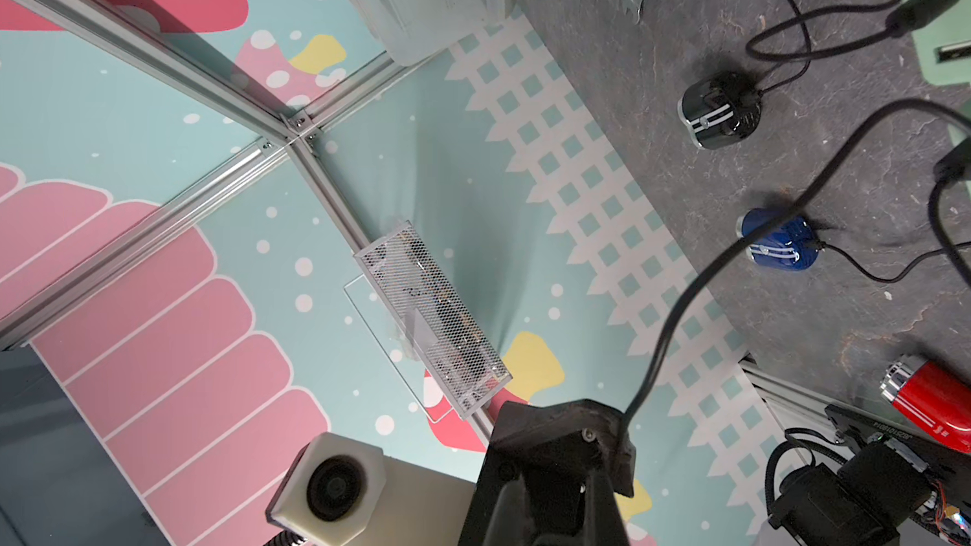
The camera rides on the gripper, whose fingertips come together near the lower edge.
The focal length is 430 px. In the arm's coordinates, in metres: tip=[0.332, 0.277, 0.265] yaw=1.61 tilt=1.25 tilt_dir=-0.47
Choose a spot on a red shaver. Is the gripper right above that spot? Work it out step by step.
Red shaver: pixel (935, 406)
Going straight down, the gripper lands: right of the image
Offset right in the image: about 0.176 m, after correcting for the viewing angle (in raw pixels, the point is left of the landing spot)
Offset up in the image: about -0.242 m
Image right, in the arm's axes = (cos(yaw), sin(yaw)) = (cos(1.61), sin(1.61)) = (-0.039, 0.999)
Image up, in the arm's axes = (-sin(yaw), cos(yaw)) = (-0.999, -0.039)
Move = offset right * image right + offset up * image up = 0.176 * (-0.039, 0.999) + (-0.242) * (-0.999, -0.039) = (0.235, 0.185) m
Target = tip + move = (0.332, 0.277) + (0.235, 0.185) = (0.567, 0.462) m
Length of the move = sqrt(0.235^2 + 0.185^2) = 0.299 m
Lined up (within 0.02 m)? 0.299 >= 0.02, so no
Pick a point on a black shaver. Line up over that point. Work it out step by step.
Black shaver: pixel (720, 110)
Going straight down, the gripper lands: right of the image
Offset right in the image: about -0.092 m
Offset up in the image: about -0.228 m
Image right, in the arm's axes = (cos(yaw), sin(yaw)) = (cos(1.61), sin(1.61)) = (-0.039, 0.999)
Image up, in the arm's axes = (-sin(yaw), cos(yaw)) = (-0.999, -0.039)
Move = offset right * image right + offset up * image up = -0.092 * (-0.039, 0.999) + (-0.228) * (-0.999, -0.039) = (0.231, -0.083) m
Target = tip + move = (0.332, 0.277) + (0.231, -0.083) = (0.563, 0.194) m
Length of the move = sqrt(0.231^2 + (-0.083)^2) = 0.245 m
Already lined up (within 0.02 m)? 0.245 >= 0.02, so no
